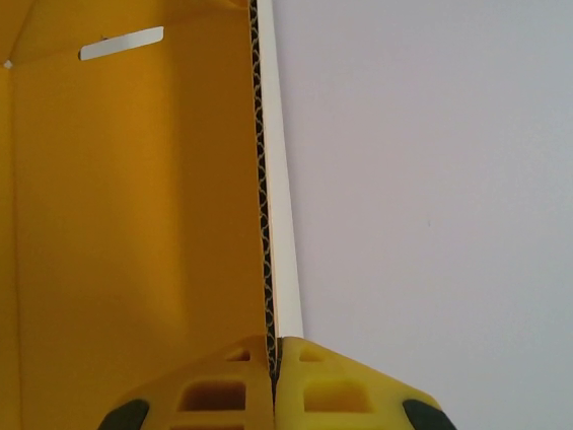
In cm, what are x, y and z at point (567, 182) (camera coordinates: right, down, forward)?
(30.0, -3.5, 42.7)

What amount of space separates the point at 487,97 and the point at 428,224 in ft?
0.505

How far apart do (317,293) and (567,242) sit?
0.300m

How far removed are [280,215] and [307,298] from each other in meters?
0.141

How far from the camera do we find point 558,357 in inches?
18.35

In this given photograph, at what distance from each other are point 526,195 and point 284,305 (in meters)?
0.307

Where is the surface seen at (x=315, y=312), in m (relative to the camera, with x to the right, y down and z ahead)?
(0.041, 0.139, 0.565)

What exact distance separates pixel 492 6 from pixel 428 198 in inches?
8.37

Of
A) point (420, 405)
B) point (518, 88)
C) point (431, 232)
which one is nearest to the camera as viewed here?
point (420, 405)

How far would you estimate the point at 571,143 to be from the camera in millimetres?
420

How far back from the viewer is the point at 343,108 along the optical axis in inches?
19.20

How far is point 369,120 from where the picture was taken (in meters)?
0.479

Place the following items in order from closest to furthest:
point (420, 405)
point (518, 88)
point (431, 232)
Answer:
1. point (420, 405)
2. point (518, 88)
3. point (431, 232)

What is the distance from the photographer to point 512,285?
462mm

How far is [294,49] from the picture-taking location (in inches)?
19.47

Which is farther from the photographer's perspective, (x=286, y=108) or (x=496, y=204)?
(x=286, y=108)

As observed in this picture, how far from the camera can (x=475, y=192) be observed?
454mm

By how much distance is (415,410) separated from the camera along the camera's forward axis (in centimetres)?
6.2

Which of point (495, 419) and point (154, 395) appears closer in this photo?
point (154, 395)

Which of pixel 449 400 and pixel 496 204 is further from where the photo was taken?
pixel 449 400

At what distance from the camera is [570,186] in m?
0.427

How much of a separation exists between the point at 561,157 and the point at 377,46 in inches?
9.14

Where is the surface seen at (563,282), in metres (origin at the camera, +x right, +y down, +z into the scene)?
(0.309, 0.075, 0.447)
